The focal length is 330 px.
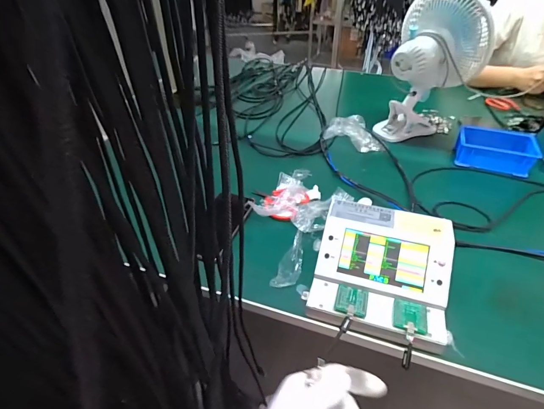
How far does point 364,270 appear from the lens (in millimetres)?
446

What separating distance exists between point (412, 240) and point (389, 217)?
0.046 metres

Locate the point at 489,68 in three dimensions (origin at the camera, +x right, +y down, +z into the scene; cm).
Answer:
(64.6, -40.4, 97.4)

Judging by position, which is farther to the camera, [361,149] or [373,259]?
[361,149]

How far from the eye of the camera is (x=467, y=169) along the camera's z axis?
0.715 meters

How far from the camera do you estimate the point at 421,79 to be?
726 millimetres

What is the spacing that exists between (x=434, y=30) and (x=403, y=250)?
532 millimetres

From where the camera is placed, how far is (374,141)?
769mm

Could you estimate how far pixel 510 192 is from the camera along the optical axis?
2.090 feet

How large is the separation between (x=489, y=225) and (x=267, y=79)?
791 millimetres

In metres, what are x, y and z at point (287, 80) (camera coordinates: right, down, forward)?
(0.050, -0.409, 1.089)

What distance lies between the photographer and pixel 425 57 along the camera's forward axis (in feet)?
2.256

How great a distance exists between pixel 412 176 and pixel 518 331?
13.63 inches

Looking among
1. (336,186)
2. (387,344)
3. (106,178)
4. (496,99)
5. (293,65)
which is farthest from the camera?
(293,65)

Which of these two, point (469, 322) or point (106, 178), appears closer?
point (106, 178)

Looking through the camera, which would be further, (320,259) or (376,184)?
(376,184)

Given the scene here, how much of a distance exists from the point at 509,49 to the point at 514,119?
12.36 inches

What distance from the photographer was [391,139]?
807 millimetres

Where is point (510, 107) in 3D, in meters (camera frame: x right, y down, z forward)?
(0.659, -0.269, 0.907)

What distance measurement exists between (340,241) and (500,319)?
22.9 centimetres

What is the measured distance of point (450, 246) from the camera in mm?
432

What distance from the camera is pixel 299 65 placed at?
46.18 inches

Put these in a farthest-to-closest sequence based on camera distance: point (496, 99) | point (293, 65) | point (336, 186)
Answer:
1. point (293, 65)
2. point (496, 99)
3. point (336, 186)
